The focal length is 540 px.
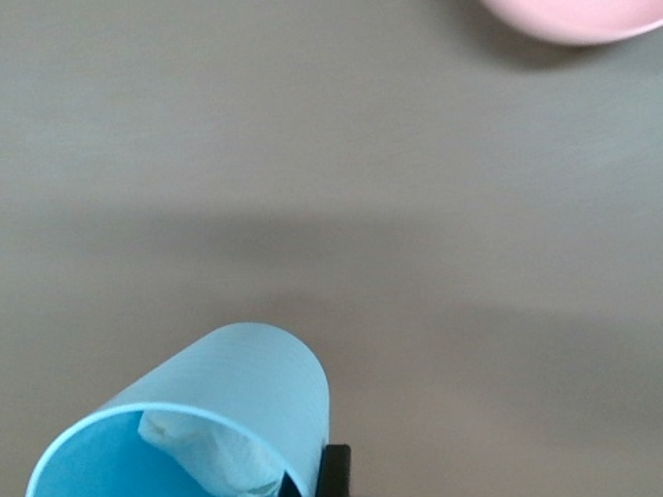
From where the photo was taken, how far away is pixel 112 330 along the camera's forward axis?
380 millimetres

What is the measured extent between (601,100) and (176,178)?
26.1 centimetres

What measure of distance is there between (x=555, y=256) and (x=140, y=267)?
26.9 cm

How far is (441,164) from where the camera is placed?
31.8cm

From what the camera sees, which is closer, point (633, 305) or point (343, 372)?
point (633, 305)

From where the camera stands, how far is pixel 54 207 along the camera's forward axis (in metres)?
0.375

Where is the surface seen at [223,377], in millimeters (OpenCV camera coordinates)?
(-30, 36, 148)

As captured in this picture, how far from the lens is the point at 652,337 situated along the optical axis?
306 mm

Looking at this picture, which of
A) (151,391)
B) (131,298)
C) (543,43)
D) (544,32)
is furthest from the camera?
(131,298)

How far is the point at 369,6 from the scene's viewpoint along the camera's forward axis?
31.4 centimetres

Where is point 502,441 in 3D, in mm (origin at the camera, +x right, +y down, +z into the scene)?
(110, 125, 334)

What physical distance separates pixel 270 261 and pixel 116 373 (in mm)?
144

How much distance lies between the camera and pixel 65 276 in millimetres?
381

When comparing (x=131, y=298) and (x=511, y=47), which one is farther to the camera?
(x=131, y=298)

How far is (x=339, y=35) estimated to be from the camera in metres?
0.320

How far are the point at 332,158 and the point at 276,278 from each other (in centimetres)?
8.5

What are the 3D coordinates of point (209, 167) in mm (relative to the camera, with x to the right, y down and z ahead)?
(-78, -51, 349)

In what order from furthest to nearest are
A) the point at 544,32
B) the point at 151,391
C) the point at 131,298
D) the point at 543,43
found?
the point at 131,298 > the point at 543,43 > the point at 544,32 > the point at 151,391

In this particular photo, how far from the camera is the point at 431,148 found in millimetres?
318

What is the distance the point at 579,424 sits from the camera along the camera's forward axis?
0.322m

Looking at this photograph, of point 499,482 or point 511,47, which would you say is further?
point 499,482

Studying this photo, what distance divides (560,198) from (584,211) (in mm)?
17

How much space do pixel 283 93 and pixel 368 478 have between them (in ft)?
0.848
